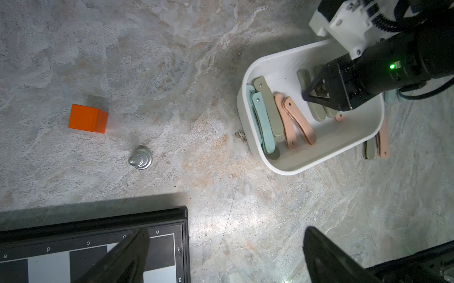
Question: Give the straight-line distance between the chessboard @ (183, 220) and the tool tip. Report lengths in centimeters. Answer in a sentence.
Answer: The chessboard @ (183, 220) sits 14.1 centimetres from the gripper's fingertips.

Question: Quick one: is the white storage box @ (294, 169) leftward of the tool tip? Yes or no?
Answer: No.

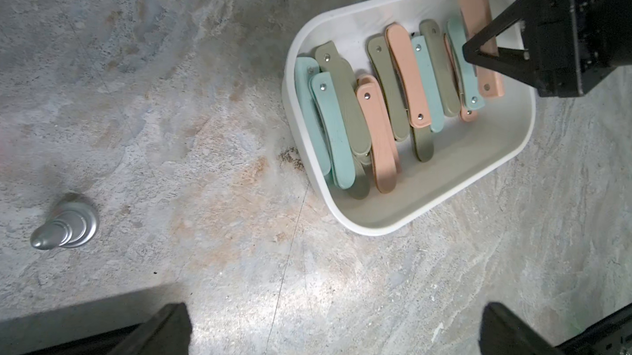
Question: Give the straight-line distance between the white storage box @ (442, 194) and the tool tip. Report lengths in centimeters. Answer in a sentence.
Answer: The white storage box @ (442, 194) sits 18.2 centimetres from the gripper's fingertips.

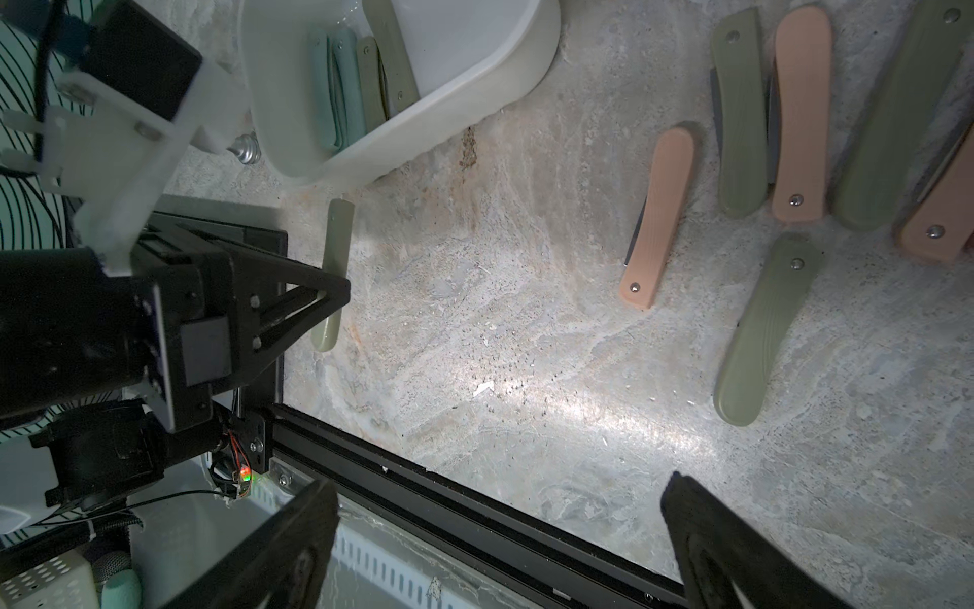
Question: Give the straight-line distance between the pink knife and the tool tip. Report lengths in centimeters. Answer in a sentence.
Answer: The pink knife sits 17.7 centimetres from the gripper's fingertips.

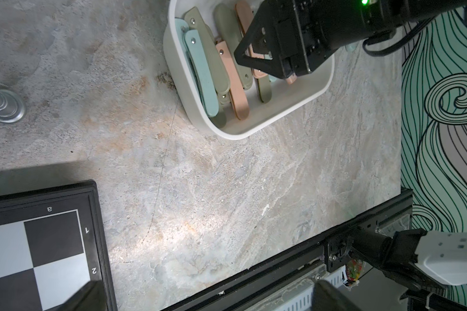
Question: Give the straight-line distance between the fruit knives @ (237, 98) and the tool tip. Report lengths in centimeters. Answer in a sentence.
Answer: The fruit knives @ (237, 98) sits 24.9 centimetres from the gripper's fingertips.

